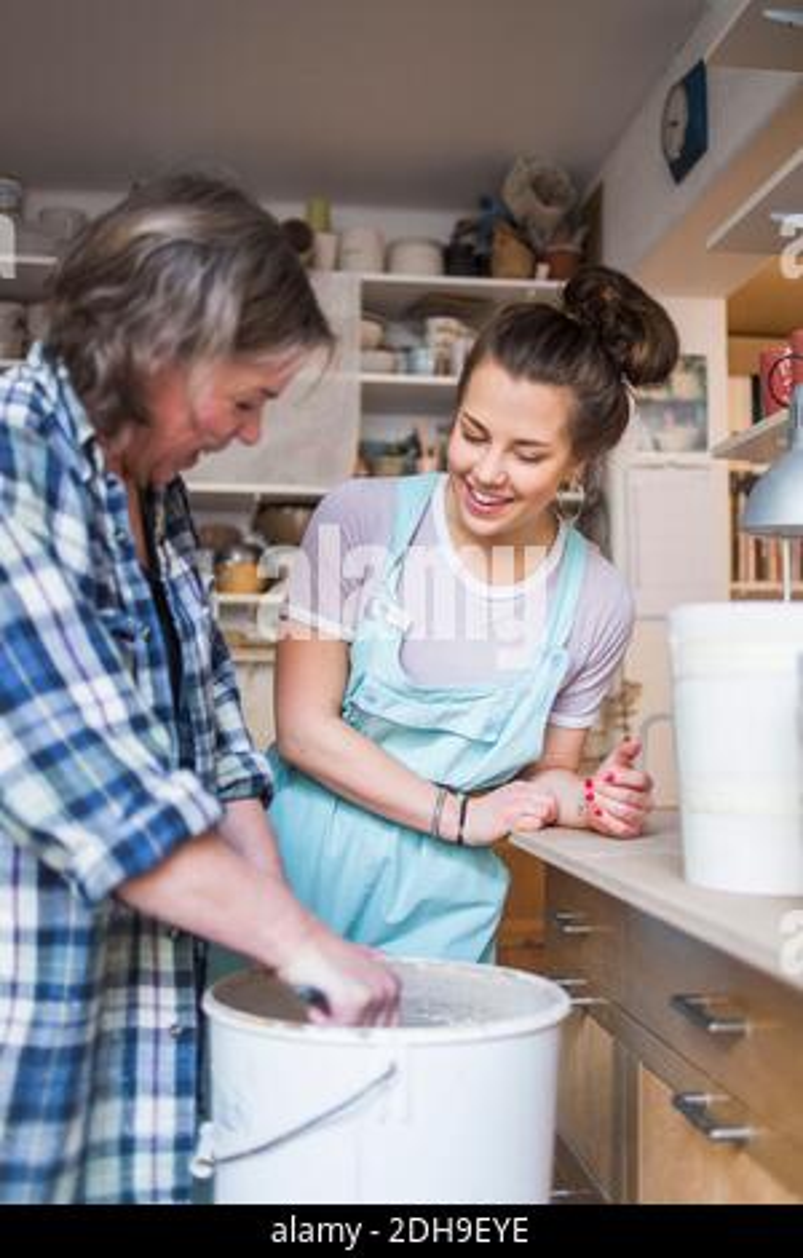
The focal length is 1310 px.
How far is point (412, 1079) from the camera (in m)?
0.798
